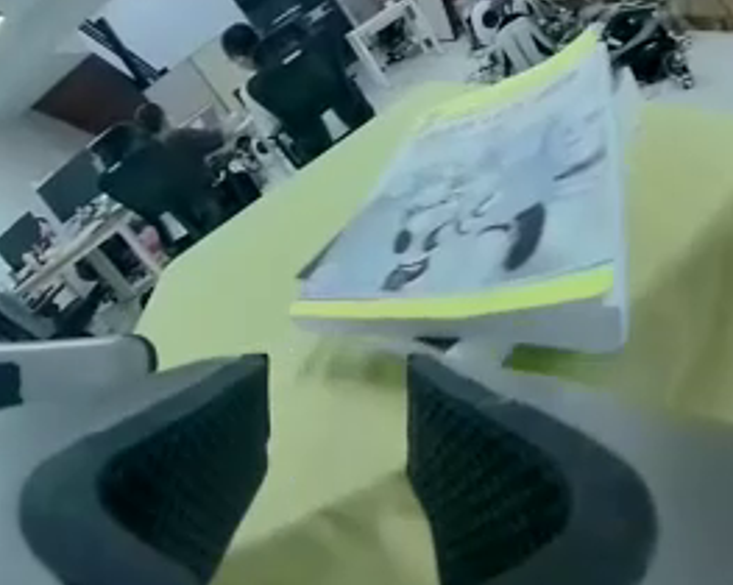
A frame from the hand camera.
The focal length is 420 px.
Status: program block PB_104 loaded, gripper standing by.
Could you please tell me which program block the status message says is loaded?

The loaded program block is PB_104.

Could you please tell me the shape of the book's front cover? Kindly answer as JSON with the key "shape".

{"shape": "rectangular"}

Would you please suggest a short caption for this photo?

Gripper approaching a book in an office

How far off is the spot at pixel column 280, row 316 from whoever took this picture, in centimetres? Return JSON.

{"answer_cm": 40.7}

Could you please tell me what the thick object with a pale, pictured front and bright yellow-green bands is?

A book

